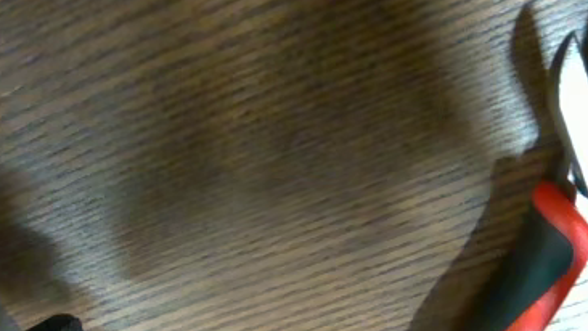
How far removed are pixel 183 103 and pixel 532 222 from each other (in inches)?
2.56

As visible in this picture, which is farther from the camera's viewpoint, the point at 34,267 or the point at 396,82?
the point at 34,267

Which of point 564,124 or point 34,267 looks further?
point 34,267

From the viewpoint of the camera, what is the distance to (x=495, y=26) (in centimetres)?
8.2

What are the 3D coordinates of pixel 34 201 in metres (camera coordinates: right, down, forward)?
(-0.048, 0.007, 0.101)

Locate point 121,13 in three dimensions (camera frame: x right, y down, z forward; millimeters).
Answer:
(-27, -24, 84)

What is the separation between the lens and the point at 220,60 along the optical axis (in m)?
0.087

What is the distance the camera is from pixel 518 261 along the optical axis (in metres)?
0.096

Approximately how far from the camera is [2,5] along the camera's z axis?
85mm

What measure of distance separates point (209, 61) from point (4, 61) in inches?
1.34

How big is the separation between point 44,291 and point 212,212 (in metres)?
0.041

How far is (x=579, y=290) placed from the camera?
105 mm

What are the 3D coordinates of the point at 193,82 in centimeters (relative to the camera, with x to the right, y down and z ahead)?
(-1.7, -1.4, 8.9)

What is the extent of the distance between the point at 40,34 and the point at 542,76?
0.083 metres

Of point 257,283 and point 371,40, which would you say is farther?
point 257,283

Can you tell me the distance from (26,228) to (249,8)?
6.1 centimetres

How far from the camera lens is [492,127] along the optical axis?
0.294ft

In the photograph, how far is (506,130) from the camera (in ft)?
0.294

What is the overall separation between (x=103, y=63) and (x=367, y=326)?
73 mm

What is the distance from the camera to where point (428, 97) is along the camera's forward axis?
0.287 ft

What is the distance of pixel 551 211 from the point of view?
0.283ft
